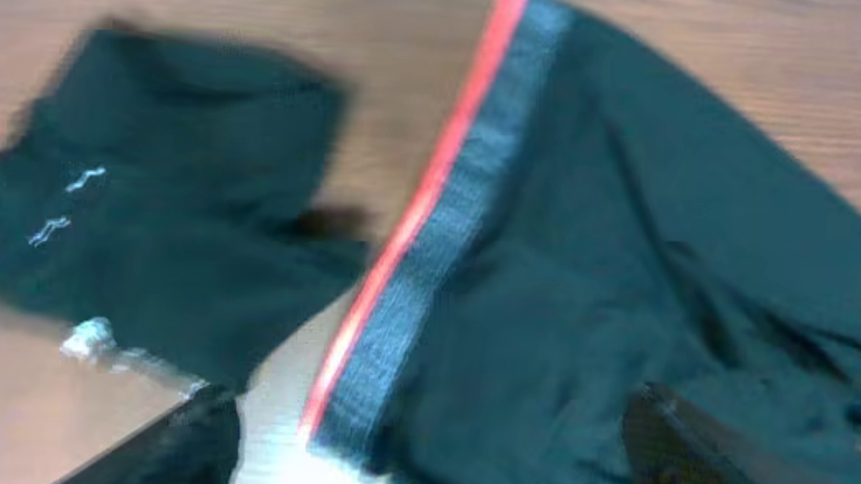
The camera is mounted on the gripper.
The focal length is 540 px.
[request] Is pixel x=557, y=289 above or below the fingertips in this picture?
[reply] Above
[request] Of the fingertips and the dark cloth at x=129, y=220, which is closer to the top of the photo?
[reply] The dark cloth at x=129, y=220
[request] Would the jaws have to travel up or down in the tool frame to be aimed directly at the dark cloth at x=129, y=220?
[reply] Down
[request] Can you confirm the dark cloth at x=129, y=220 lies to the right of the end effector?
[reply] Nope
